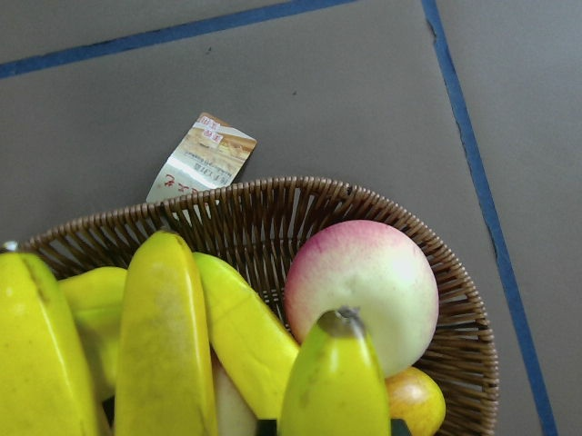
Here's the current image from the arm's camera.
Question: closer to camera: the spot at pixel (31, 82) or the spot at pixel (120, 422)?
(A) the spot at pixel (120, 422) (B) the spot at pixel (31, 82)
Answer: (A)

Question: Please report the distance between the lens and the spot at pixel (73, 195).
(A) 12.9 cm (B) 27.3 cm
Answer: (B)

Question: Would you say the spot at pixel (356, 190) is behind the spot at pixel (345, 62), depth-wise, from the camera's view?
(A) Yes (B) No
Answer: (B)

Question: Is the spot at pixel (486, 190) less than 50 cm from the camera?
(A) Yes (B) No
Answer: (A)

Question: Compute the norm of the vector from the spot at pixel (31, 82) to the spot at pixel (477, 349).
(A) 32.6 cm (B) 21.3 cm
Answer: (A)

